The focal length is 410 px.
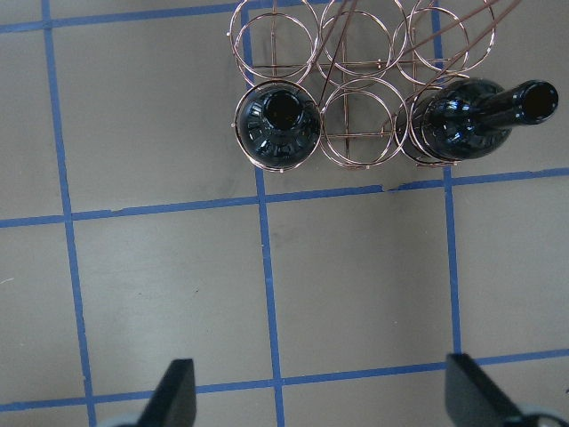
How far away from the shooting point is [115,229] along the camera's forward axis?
0.519 meters

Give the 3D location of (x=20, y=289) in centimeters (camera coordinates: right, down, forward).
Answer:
(-34.4, 10.0, 52.1)

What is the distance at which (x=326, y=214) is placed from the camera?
0.524 m

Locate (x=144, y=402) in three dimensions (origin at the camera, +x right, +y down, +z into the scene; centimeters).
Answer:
(-19.0, 25.0, 53.5)

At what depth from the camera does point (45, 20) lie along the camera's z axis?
19.75 inches

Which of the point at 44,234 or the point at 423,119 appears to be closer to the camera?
the point at 423,119

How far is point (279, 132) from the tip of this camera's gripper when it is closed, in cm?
15.5

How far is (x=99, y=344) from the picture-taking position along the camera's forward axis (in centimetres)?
52.8

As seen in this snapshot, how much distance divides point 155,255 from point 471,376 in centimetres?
45.7

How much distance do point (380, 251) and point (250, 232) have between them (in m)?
0.168

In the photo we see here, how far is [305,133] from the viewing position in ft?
1.117

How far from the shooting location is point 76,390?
0.531 metres

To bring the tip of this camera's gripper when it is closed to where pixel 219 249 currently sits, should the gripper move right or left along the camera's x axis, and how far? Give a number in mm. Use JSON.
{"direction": "left", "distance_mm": 101}

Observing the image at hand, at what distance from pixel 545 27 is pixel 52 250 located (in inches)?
26.97

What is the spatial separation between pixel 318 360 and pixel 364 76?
1.194ft

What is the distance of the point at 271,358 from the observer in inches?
21.04

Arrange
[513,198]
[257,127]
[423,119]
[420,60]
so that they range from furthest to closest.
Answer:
[513,198], [420,60], [423,119], [257,127]

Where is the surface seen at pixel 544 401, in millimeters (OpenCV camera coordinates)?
(341, 256, 546)

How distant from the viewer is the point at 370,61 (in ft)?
1.679

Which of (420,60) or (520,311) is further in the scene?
(520,311)

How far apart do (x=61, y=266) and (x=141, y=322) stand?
0.123 m

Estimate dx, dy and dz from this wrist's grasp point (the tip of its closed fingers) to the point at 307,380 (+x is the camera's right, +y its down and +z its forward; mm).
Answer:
(12, 162, 378)

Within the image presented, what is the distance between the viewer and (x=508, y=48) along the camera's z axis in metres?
0.518

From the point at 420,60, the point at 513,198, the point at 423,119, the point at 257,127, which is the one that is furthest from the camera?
the point at 513,198

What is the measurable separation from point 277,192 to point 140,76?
0.223 metres

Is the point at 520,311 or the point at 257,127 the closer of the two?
the point at 257,127

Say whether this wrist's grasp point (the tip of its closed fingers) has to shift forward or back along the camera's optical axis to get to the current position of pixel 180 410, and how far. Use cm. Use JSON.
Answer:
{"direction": "back", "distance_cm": 3.5}
